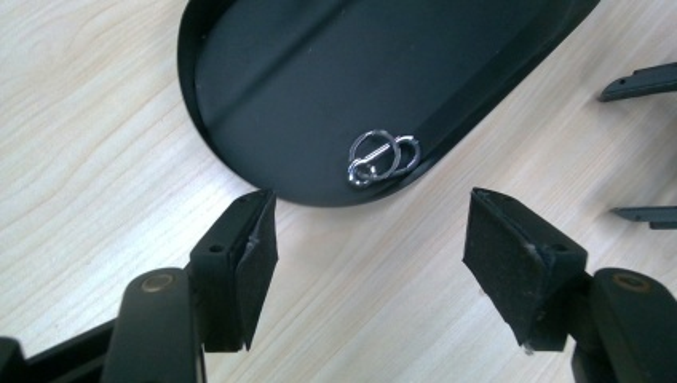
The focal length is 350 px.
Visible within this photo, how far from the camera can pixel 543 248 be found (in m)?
0.070

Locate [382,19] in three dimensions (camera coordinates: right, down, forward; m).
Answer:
(0.028, -0.109, 0.219)

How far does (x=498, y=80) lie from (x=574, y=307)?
19.5 centimetres

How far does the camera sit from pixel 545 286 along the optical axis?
69 millimetres

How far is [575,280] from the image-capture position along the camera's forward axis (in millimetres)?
69

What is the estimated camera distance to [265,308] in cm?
19.8

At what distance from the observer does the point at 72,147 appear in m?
0.188

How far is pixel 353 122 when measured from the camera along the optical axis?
0.212m

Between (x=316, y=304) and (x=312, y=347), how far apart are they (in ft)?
0.081

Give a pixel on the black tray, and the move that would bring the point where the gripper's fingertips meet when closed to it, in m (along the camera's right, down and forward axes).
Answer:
[264, 88], offset (-0.054, -0.069, 0.091)

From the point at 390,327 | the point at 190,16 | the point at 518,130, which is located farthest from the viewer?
the point at 518,130

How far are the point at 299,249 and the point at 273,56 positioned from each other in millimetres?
116

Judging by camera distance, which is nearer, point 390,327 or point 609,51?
point 390,327

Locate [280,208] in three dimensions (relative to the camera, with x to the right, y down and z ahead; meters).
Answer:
(-0.034, 0.010, 0.202)

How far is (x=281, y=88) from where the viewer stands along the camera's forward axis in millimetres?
207

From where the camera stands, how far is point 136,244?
19.0 centimetres

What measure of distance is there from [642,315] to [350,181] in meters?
0.159
